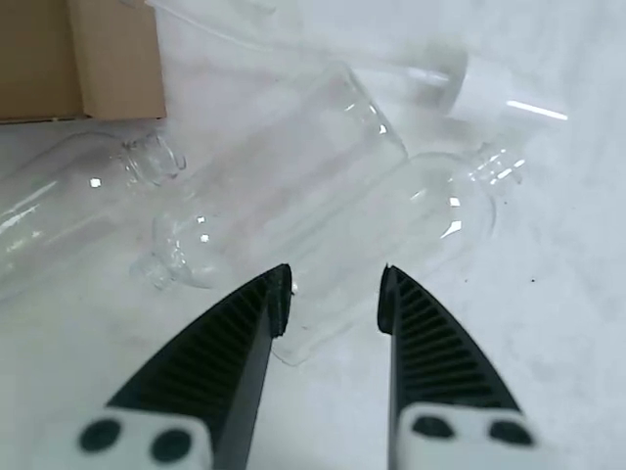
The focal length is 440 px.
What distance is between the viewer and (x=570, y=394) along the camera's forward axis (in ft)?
0.683

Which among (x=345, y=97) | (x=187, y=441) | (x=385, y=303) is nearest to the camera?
(x=187, y=441)

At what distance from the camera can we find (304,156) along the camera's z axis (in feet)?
0.609

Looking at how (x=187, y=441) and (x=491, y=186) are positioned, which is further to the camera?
(x=491, y=186)

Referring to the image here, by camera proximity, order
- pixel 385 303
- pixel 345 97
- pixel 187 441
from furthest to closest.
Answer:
1. pixel 345 97
2. pixel 385 303
3. pixel 187 441

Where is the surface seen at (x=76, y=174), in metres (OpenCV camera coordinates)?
(-0.106, -0.026, 0.192)

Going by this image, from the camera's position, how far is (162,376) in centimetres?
9.0

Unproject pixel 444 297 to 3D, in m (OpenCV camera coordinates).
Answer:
(0.056, 0.028, 0.199)

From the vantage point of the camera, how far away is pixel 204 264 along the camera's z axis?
20.0 cm

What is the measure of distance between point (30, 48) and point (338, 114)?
0.347ft

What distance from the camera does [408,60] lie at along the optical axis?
175 mm

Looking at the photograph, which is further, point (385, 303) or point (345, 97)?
point (345, 97)

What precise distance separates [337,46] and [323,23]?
0.034 ft

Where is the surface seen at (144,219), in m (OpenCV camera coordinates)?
(-0.079, -0.007, 0.196)

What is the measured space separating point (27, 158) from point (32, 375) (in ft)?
0.353

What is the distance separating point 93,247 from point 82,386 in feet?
0.242

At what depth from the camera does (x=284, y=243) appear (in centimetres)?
19.6

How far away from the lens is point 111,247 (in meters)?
0.200

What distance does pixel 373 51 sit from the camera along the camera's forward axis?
17.4 cm

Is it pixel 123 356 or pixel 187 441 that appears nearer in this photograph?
pixel 187 441

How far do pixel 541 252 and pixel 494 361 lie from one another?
0.056 m

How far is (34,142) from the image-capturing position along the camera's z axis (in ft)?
0.625

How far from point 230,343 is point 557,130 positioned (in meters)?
0.154
